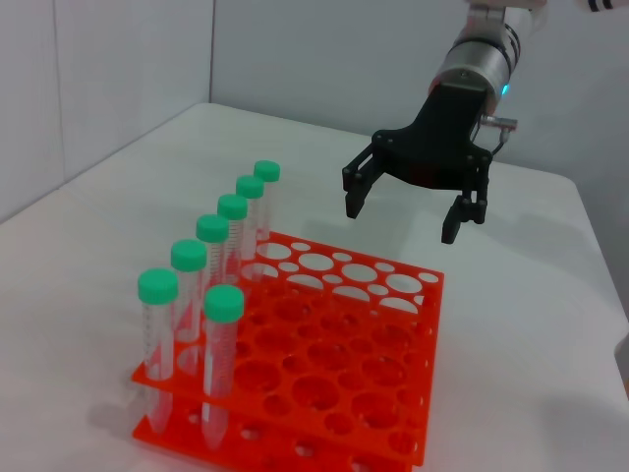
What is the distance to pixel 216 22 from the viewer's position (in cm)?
91.0

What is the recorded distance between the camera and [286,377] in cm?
35.5

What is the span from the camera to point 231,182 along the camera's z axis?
0.71 meters

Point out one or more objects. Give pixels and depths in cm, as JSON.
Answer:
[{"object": "rack", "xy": [432, 285], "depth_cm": 48.3}]

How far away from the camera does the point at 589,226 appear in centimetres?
75.1

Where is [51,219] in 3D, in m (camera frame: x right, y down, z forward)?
(-0.245, -0.018, 0.576)

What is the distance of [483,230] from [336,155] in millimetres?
241

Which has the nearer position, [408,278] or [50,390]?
[50,390]

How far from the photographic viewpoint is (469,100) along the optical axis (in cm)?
48.2

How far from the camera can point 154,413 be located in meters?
0.35

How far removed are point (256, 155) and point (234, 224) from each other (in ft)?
1.29

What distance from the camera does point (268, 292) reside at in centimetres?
45.3

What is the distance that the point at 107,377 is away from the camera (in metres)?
0.41

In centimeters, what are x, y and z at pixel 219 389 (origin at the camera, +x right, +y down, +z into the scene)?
(-4.8, 8.3, 32.9)

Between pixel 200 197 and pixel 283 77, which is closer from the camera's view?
pixel 200 197

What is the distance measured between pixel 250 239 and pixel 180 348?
0.12 metres

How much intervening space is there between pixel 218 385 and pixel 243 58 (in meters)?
0.70

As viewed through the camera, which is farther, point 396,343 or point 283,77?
point 283,77
